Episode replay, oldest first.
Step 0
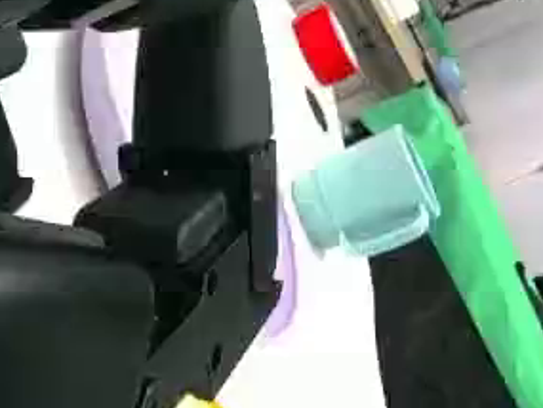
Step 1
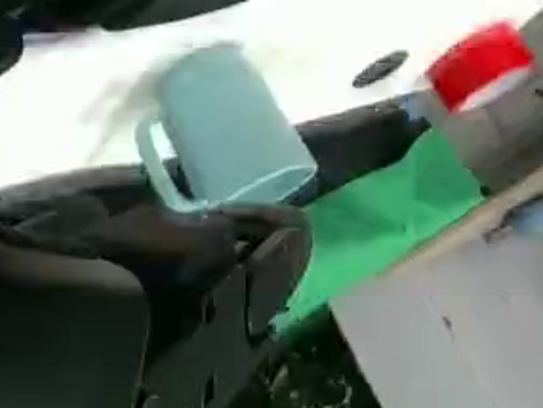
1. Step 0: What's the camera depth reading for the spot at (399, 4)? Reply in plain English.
I'd say 6ft.
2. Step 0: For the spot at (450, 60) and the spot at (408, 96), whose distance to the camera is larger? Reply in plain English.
I'd go with the spot at (450, 60).
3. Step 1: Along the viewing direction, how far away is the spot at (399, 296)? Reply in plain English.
Roughly 8ft from the viewpoint.
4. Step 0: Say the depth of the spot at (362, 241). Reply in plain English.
Around 2ft.
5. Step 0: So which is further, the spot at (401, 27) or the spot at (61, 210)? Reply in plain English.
The more distant is the spot at (401, 27).
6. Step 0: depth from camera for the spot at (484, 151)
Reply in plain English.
It's 9ft away.
